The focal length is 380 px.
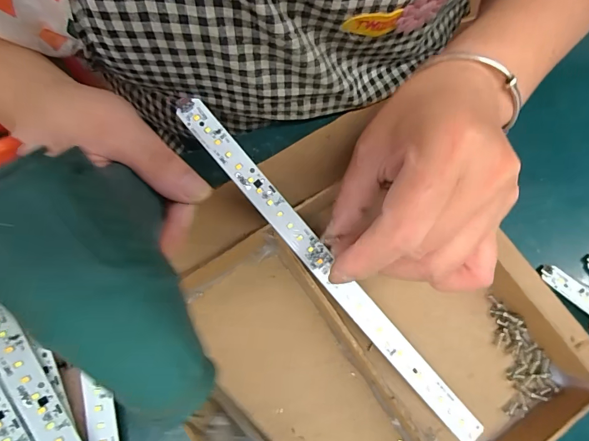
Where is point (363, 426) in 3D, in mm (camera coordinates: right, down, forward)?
(45, 135, 246)

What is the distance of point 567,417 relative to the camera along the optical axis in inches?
8.79

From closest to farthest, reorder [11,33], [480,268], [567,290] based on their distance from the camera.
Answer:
[480,268] < [11,33] < [567,290]

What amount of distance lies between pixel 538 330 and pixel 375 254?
0.173 meters

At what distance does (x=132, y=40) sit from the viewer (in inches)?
8.46

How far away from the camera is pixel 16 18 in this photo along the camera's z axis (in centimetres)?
22.6

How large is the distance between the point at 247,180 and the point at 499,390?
0.219 meters

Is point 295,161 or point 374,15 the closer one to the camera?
point 374,15

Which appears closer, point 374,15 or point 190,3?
point 190,3

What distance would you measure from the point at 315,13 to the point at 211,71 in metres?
0.072

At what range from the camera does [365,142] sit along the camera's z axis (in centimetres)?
20.0

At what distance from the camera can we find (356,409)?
249 millimetres

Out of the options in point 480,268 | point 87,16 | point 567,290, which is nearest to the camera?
point 480,268

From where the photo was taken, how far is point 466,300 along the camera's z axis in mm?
270

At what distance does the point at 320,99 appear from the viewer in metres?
0.280

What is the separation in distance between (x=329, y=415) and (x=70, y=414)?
6.18 inches

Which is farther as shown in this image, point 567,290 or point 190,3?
point 567,290

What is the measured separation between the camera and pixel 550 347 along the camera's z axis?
24.8 centimetres

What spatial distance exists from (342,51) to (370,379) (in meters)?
0.222

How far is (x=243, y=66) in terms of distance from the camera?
0.237m

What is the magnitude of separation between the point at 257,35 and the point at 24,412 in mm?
253

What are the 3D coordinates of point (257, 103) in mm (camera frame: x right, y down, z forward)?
(-26, -82, 269)

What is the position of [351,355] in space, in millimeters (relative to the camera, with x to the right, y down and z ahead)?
(38, 91, 255)
